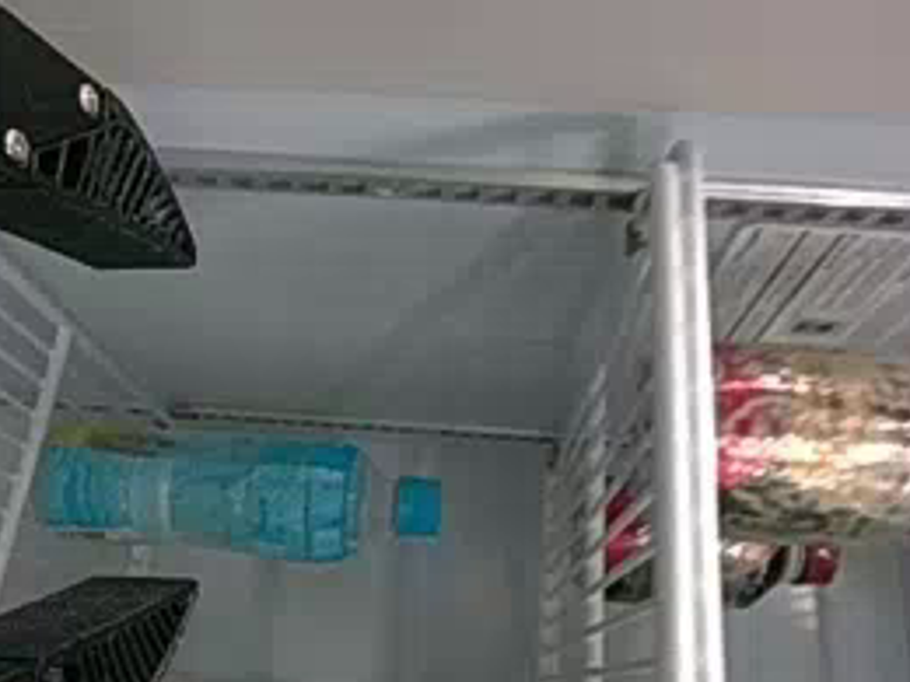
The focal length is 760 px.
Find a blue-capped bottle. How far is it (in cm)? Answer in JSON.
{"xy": [250, 494], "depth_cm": 37.2}
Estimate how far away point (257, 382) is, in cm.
48.4
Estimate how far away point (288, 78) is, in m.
0.238
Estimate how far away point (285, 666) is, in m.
0.527
